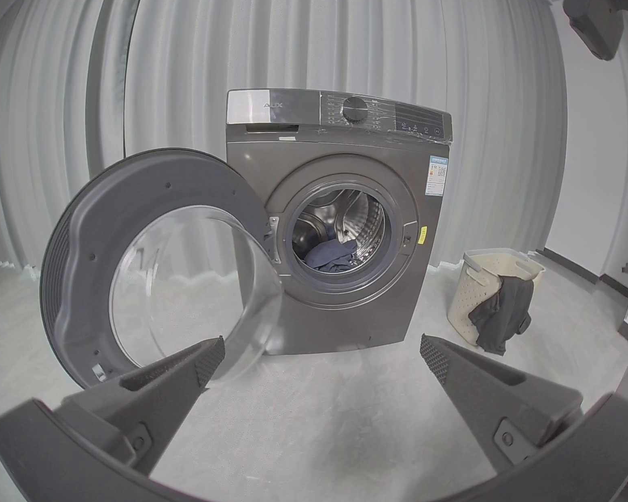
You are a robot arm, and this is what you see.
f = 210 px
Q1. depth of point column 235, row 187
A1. 13.8in

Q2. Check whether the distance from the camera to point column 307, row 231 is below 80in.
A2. yes

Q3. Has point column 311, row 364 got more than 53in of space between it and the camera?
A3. no

